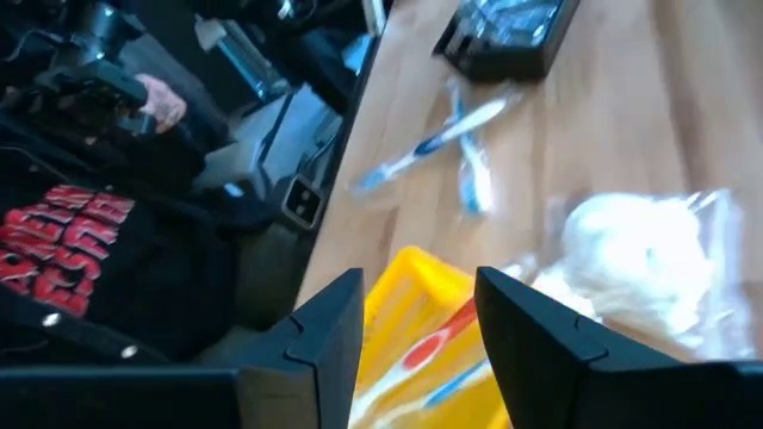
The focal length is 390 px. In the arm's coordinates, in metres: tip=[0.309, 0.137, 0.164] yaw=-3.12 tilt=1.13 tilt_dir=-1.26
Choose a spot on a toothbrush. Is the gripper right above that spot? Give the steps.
Toothbrush: at (420, 355)
Spot straight below the gripper: (560, 402)
Error right in the image ≈ -0.063 m
Error up in the image ≈ 0.022 m
Image right, in the arm's axes = (cos(yaw), sin(yaw)) = (cos(-3.12), sin(-3.12)) = (-1.000, -0.022)
Image up, in the arm's axes = (-sin(yaw), cos(yaw)) = (0.022, -1.000)
Move = error right × image right + error up × image up = -0.063 × (-1.000, -0.022) + 0.022 × (0.022, -1.000) = (0.063, -0.021) m
Target = tip + move = (0.309, 0.137) + (0.063, -0.021) = (0.372, 0.116) m
Length of the move = √(0.063² + (-0.021)²) = 0.066 m
Lined up (within 0.02 m)? 0.066 ≥ 0.02, so no
